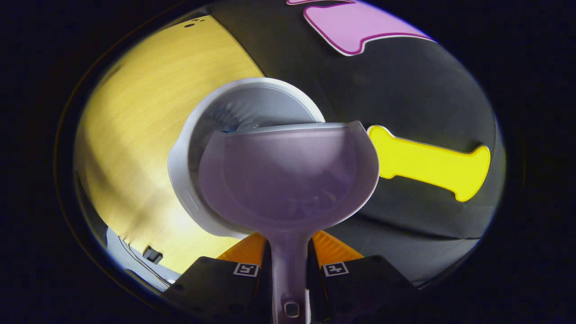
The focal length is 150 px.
Estimate the distance from the camera to pixel (x=250, y=153). No need to be exact.
=> About 172 mm.
How much distance separates the camera from pixel (x=381, y=209)? No need to be exact.
=> About 364 mm.
distance from pixel (x=378, y=245) to pixel (x=258, y=66)? No need to be exact.
=> About 797 mm.
Please tell me whether pixel (x=327, y=93) or pixel (x=378, y=245) is farther from the camera.
=> Pixel (x=378, y=245).
Is the distance from the camera to pixel (x=258, y=66) greater than the distance to pixel (x=245, y=256)? (Y/N)
=> Y.
